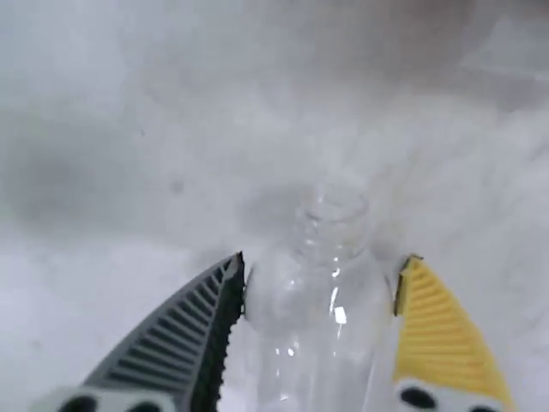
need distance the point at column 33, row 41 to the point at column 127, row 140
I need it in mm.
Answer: 33 millimeters
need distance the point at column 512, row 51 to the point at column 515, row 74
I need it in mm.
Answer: 7 millimeters
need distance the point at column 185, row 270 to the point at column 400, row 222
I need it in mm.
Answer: 74 millimeters
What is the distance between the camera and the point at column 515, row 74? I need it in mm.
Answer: 105 millimeters
